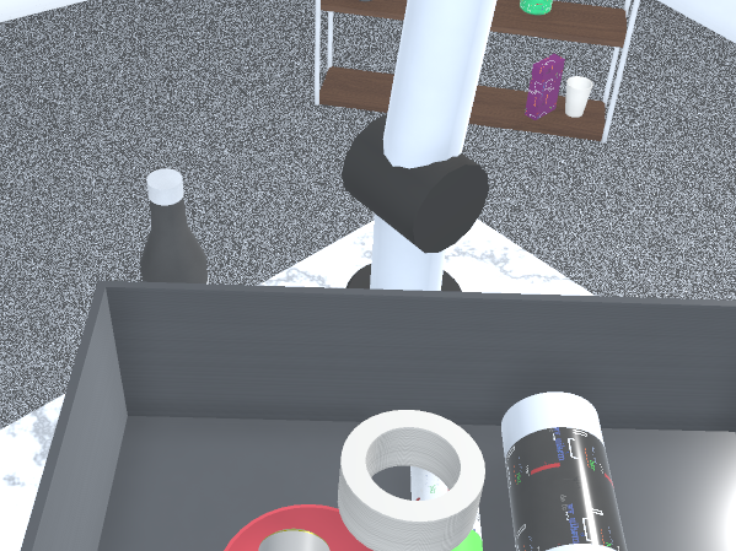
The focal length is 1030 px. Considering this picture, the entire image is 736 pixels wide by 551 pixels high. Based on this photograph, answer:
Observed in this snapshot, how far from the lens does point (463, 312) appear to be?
89.2 centimetres

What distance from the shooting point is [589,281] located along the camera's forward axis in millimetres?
2433

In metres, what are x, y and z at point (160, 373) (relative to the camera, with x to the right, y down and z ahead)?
(-0.189, 0.090, 0.944)

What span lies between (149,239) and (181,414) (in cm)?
17.5

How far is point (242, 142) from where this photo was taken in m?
2.79

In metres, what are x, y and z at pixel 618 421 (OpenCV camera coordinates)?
(0.240, 0.140, 0.991)

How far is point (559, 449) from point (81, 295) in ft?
5.48

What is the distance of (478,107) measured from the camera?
2.94 meters

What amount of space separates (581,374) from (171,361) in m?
0.37

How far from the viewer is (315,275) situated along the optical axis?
1147 mm

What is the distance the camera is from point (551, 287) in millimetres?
1149

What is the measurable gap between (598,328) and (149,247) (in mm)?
404

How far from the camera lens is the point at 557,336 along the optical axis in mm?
913

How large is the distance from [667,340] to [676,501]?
14.9cm

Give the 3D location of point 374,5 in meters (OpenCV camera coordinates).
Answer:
(0.016, -0.720, 2.750)

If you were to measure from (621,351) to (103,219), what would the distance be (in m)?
1.83

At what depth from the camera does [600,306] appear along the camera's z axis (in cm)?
88.8

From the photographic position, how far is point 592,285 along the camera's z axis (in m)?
2.42
